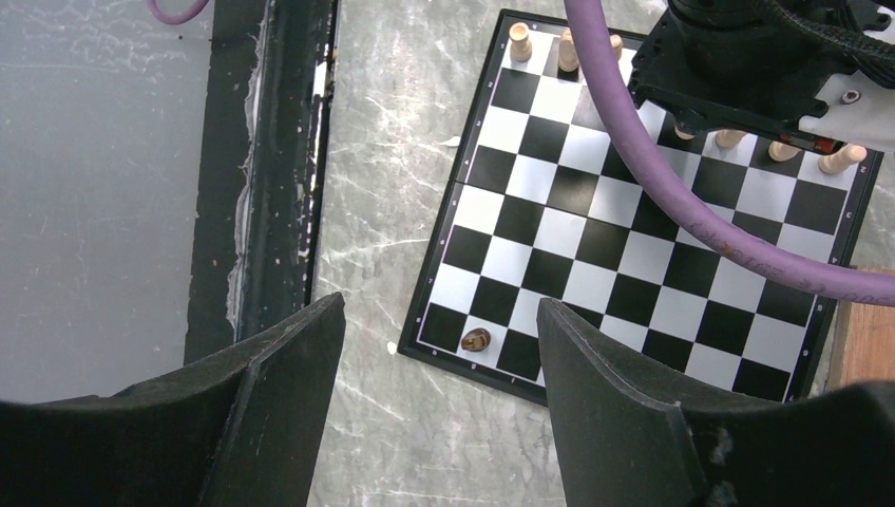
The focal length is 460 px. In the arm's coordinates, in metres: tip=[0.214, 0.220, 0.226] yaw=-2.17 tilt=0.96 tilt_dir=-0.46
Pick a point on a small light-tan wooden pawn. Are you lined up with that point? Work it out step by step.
Small light-tan wooden pawn: at (520, 44)
Going straight down, the gripper lands at: (503, 295)
Offset right in the picture ≈ 0.018 m
Offset up in the picture ≈ 0.182 m
Picture right, in the arm's axes = (cos(yaw), sin(yaw)) = (cos(-2.17), sin(-2.17)) = (-0.564, -0.826)
Picture up, in the arm's axes = (-sin(yaw), cos(yaw)) = (0.826, -0.564)
Move = offset right * picture right + offset up * picture up = 0.018 * (-0.564, -0.826) + 0.182 * (0.826, -0.564) = (0.140, -0.118) m
Target = tip + move = (0.214, 0.220) + (0.140, -0.118) = (0.354, 0.102) m
Length of the move = sqrt(0.140^2 + (-0.118)^2) = 0.183 m
Lined up (within 0.02 m)? 0.183 >= 0.02, so no
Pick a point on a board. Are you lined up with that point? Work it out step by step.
Board: at (554, 229)
Going straight down, the gripper lands at: (503, 295)
Offset right in the picture ≈ 0.039 m
Offset up in the picture ≈ 0.049 m
Picture right, in the arm's axes = (cos(yaw), sin(yaw)) = (cos(-2.17), sin(-2.17)) = (-0.564, -0.826)
Picture up, in the arm's axes = (-sin(yaw), cos(yaw)) = (0.826, -0.564)
Move = offset right * picture right + offset up * picture up = 0.039 * (-0.564, -0.826) + 0.049 * (0.826, -0.564) = (0.018, -0.060) m
Target = tip + move = (0.214, 0.220) + (0.018, -0.060) = (0.232, 0.160) m
Length of the move = sqrt(0.018^2 + (-0.060)^2) = 0.063 m
Lined up (within 0.02 m)? 0.063 >= 0.02, so no
